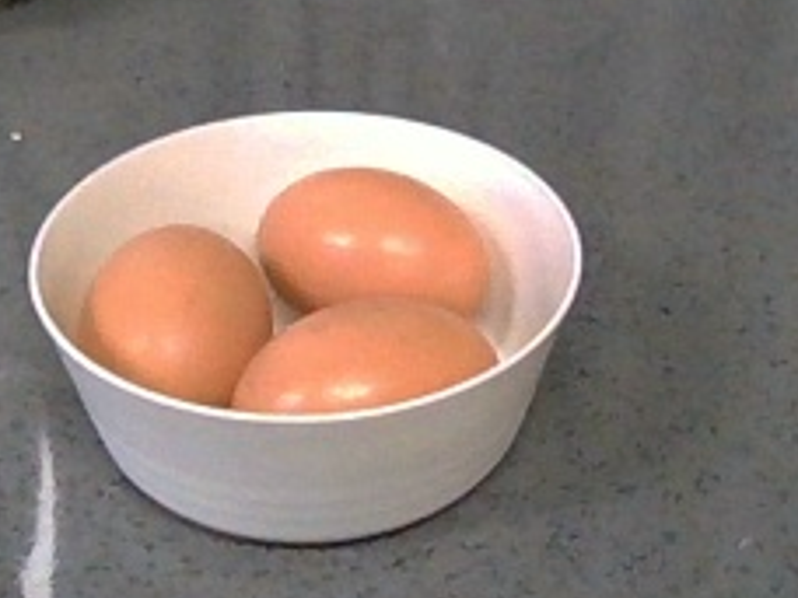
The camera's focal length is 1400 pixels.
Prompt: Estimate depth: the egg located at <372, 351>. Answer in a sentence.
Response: The depth is 27.7 cm.

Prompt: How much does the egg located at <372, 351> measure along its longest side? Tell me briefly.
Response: 5.1 cm.

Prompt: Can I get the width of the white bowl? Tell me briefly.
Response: About 11.0 cm across.

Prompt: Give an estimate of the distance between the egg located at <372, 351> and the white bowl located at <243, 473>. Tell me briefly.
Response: Roughly 3.5 cm.

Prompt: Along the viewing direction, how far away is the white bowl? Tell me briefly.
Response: About 26.7 cm.

